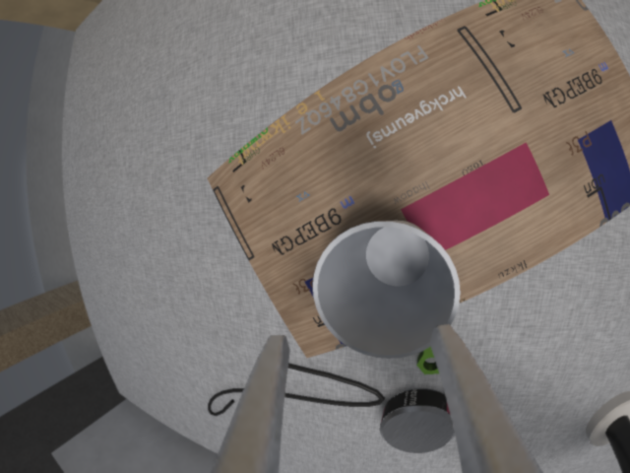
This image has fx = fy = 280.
1. Can you tell how far pixel [582, 238] is from the camera?
A: 25 cm B: 17 cm C: 12 cm
B
2. If I'm looking through this camera, how far away is pixel [245, 225]?
A: 45 cm B: 70 cm C: 29 cm
C
3. How far apart are the nut near [426, 365] and the can near [417, 421] in real space, point to point?
A: 12 cm B: 3 cm C: 6 cm
C
4. How far does the camera sit from the nut near [426, 365]?
A: 7 cm B: 13 cm C: 24 cm
C
